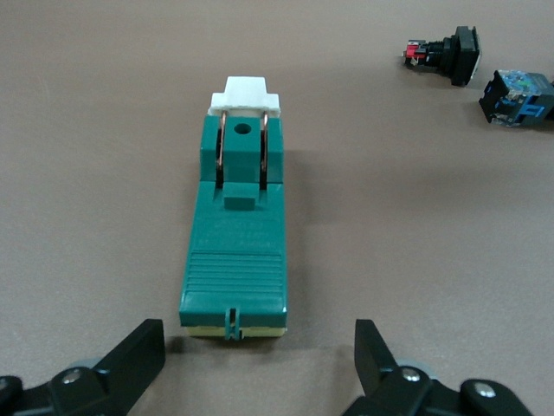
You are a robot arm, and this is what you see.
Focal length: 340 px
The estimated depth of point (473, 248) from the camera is 19.2 centimeters.
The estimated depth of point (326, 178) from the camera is 21.9 centimeters.
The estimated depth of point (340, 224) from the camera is 19.5 centimeters.
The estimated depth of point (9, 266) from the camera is 16.5 centimeters.
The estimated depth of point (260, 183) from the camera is 17.4 centimeters.
